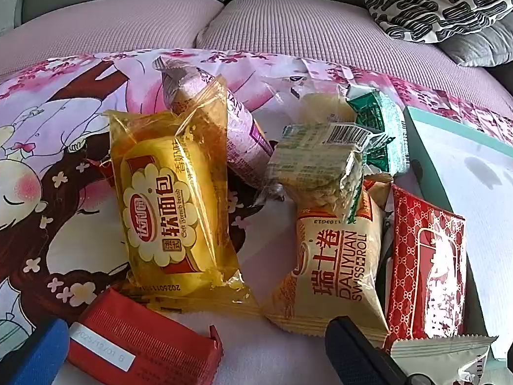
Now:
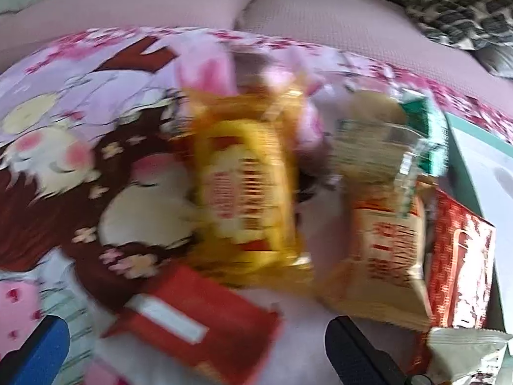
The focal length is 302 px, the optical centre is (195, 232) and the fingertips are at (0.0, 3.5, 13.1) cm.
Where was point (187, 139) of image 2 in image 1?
[112, 163]
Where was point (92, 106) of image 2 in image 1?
[43, 137]
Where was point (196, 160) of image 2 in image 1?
[121, 184]
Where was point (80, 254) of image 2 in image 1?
[28, 284]
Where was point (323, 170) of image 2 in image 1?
[265, 180]
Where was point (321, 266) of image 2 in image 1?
[264, 283]
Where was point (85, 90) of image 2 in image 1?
[38, 121]
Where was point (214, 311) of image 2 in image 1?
[144, 337]
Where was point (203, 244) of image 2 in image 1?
[132, 269]
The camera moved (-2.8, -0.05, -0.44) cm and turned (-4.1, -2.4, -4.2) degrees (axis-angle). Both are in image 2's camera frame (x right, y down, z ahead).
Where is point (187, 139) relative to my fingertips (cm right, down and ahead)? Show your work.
Match in image 1: (112, 163)
Lens distortion: small
With the camera's turn undone = (112, 163) rotated by (4.1, 2.4, 4.2) degrees = (130, 135)
Disparity in x = 130 - 187 = -57 px
Pixels from centre = 130 - 195 = -65 px
Depth = (focal length · move right - pixels from centre · move ahead) / disparity = (302 · (-2.8) - (-65) · (-0.44)) / (-57) = (-845.6 - 28.6) / (-57) = -874.2 / (-57) = 15.3 cm
Right of the camera ≈ -0.4 cm
Down from the camera ≈ -4.9 cm
From the fingertips = (right, down, depth) - fingertips = (-0.4, -4.9, 15.3) - (0.0, 3.5, 13.1) = (-0.4, -8.4, 2.2) cm
Is that point where the fingertips would close? no
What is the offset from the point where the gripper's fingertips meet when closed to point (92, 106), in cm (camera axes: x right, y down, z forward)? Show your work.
Match in image 1: (43, 137)
Lens distortion: too large to triangulate
Depth by eye ≈ 24.2 cm
Right of the camera ≈ -9.2 cm
Down from the camera ≈ -11.3 cm
From the fingertips = (right, down, depth) - fingertips = (-9.2, -11.3, 24.2) - (0.0, 3.5, 13.1) = (-9.2, -14.8, 11.1) cm
Is that point where the fingertips would close? no
